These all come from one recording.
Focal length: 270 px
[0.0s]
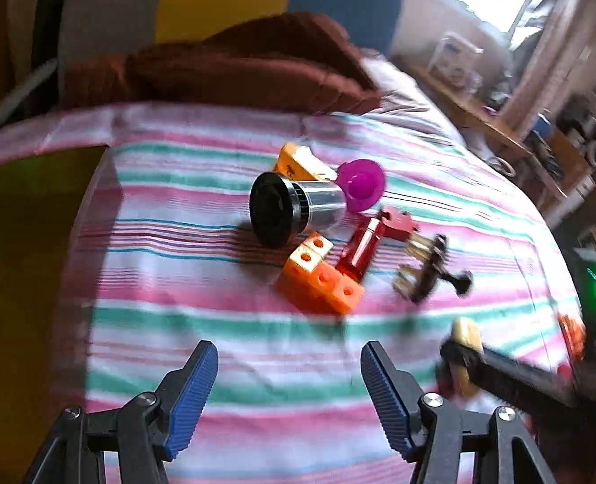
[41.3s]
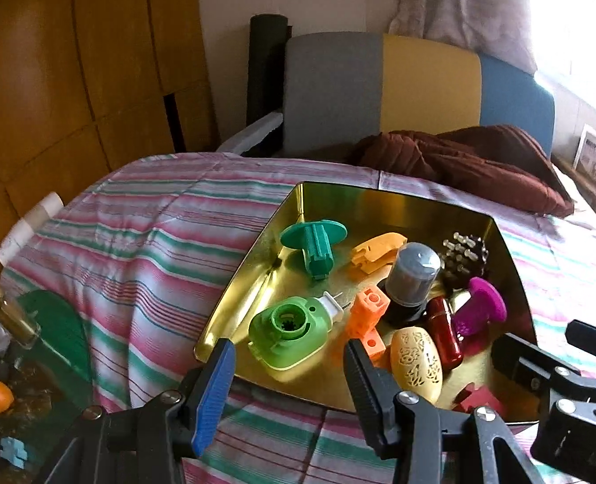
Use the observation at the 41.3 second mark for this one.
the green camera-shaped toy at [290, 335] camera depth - 19.5 centimeters
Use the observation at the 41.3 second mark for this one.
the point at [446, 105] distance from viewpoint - 80.8 centimeters
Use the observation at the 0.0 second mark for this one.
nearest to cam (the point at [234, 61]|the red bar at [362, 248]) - The red bar at [362, 248]
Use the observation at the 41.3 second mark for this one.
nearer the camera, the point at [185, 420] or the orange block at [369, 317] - The point at [185, 420]
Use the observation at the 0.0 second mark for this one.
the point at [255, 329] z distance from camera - 17.7 centimeters
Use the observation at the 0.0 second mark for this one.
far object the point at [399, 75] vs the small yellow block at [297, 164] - The point at [399, 75]
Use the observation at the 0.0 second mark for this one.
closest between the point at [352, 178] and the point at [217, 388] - The point at [217, 388]
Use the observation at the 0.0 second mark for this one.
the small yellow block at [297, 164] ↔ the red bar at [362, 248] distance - 10.4 centimeters
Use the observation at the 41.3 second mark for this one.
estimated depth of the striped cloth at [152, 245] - 35.1 centimeters
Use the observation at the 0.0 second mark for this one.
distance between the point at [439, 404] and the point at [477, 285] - 26.2 centimeters
